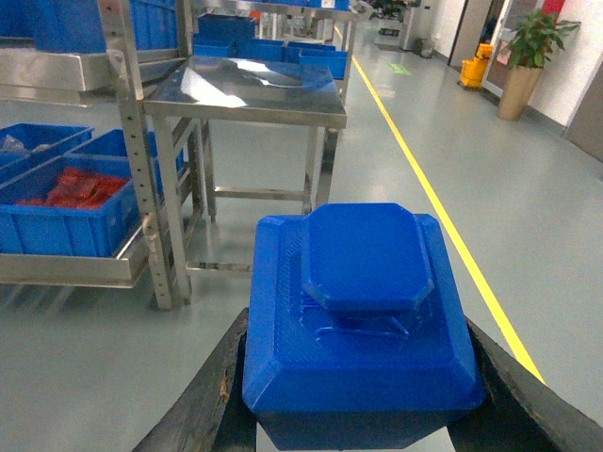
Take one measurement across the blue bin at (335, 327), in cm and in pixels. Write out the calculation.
Actual size ≈ 4.2 cm
Opposite edges: (249, 327), (466, 327)
Size in pixels = 466 - 249 = 217 px
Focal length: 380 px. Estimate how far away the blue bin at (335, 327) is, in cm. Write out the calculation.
Distance from the camera = focal length · actual size / size in pixels = 380 · 4.2 / 217 = 7.4 cm
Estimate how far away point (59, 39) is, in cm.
118.5
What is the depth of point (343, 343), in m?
0.068
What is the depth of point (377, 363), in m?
0.067
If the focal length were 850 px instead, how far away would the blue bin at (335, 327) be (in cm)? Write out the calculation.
Distance from the camera = focal length · actual size / size in pixels = 850 · 4.2 / 217 = 16.5 cm
